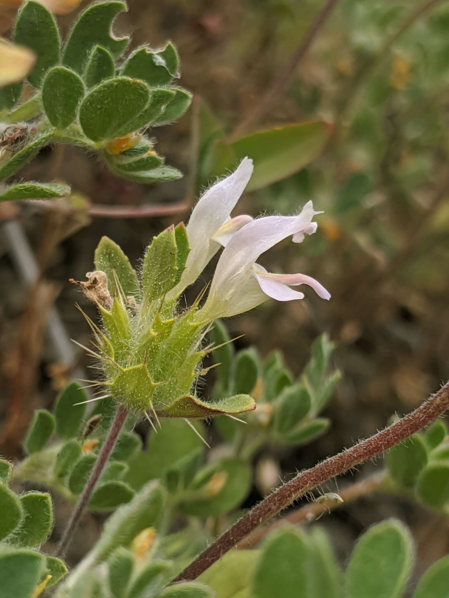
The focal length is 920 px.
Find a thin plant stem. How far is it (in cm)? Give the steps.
Pixel: (93, 478)
Edges: (58, 556), (124, 408)
Apparent size = √((124 − 58)² + (556 − 408)²) = 162 px
Actual size ≈ 1.5 cm
Depth = focal length × actual size ÷ apparent size = 920 × 1.5 ÷ 162 = 8.5 cm
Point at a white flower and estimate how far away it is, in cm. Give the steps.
Pixel: (214, 222)
Edges: (175, 295), (247, 158)
Apparent size = √((247 − 175)² + (295 − 158)²) = 155 px
Actual size ≈ 1.4 cm
Depth = focal length × actual size ÷ apparent size = 920 × 1.4 ÷ 155 = 8.3 cm
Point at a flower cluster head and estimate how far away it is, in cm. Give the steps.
Pixel: (154, 303)
Edges: (110, 394), (308, 203)
Apparent size = √((308 − 110)² + (394 − 203)²) = 275 px
Actual size ≈ 2.5 cm
Depth = focal length × actual size ÷ apparent size = 920 × 2.5 ÷ 275 = 8.4 cm
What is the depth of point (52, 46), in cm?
8.6
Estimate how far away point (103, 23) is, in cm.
8.6
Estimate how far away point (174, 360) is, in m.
0.080
